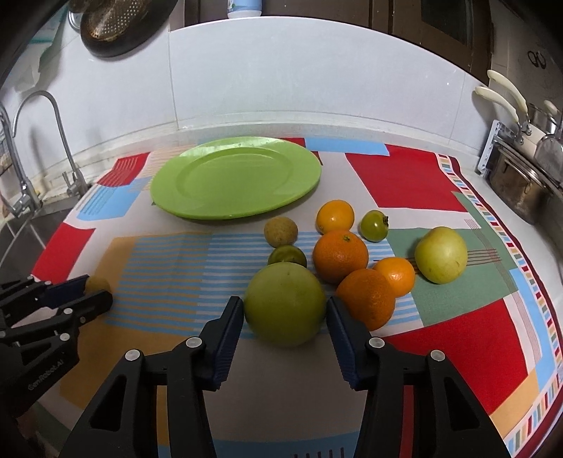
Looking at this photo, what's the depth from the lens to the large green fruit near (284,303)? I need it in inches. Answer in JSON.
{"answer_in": 3.9}
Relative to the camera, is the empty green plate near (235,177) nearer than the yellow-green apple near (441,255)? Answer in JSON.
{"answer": false}
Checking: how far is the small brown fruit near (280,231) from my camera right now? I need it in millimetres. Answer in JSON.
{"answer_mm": 171}
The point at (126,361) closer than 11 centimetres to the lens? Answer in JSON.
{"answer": true}
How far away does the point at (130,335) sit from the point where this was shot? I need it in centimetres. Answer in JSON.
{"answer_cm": 12.0}
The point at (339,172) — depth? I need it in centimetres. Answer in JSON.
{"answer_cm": 29.1}
